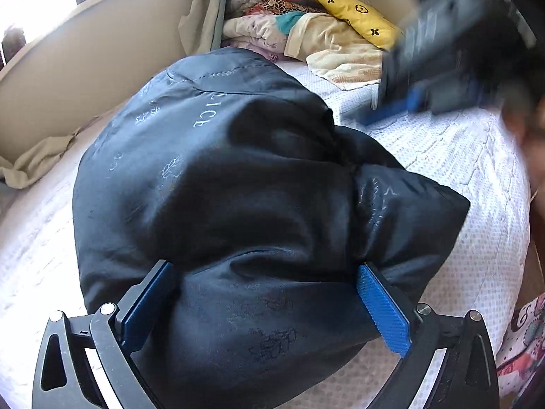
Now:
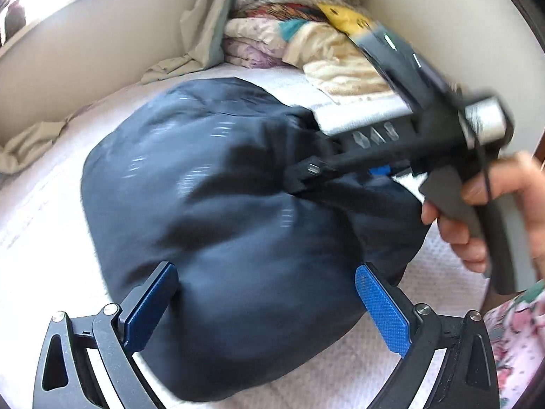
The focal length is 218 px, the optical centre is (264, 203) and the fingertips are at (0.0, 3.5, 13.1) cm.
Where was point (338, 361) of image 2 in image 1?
[349, 384]
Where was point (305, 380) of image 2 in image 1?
[307, 406]
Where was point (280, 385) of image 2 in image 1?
out of view
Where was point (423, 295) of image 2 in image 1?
[448, 302]
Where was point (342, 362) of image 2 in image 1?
[354, 384]
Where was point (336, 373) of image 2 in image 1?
[345, 397]
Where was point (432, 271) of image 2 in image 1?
[461, 278]
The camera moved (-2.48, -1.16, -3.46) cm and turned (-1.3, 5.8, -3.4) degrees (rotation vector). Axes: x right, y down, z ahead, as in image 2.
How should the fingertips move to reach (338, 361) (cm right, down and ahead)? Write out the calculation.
In image 1: (349, 384)
Lens distortion: noticeable, but triangulation still works here
Corrected for the turn = (349, 384) rotated by (1.3, -5.8, 3.4) degrees = (313, 374)
Disparity in x = 313 - 338 = -25 px
Pixels from centre = 313 - 264 = 49 px
Depth = (focal length × move right - pixels from centre × move ahead) / disparity = (218 × (-2.48) - 49 × (-3.46)) / (-25) = (-540.64 - (-169.54)) / (-25) = -371.1 / (-25) = 14.8 cm
Right of the camera ≈ 6.6 cm
Down from the camera ≈ 14.2 cm
From the fingertips = (right, down, depth) - fingertips = (6.6, 14.2, 14.8) - (0.0, 3.5, 13.1) = (6.6, 10.7, 1.7) cm
Would closing now pinch that exact spot? no
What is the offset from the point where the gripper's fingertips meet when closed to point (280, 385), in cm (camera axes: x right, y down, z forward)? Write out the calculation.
In image 1: out of view, so can't triangulate
Depth by eye ≈ 14.1 cm
Right of the camera ≈ 1.4 cm
Down from the camera ≈ 16.0 cm
From the fingertips = (right, down, depth) - fingertips = (1.4, 16.0, 14.1) - (0.0, 3.5, 13.1) = (1.4, 12.5, 1.0) cm
Would closing now pinch that exact spot? no
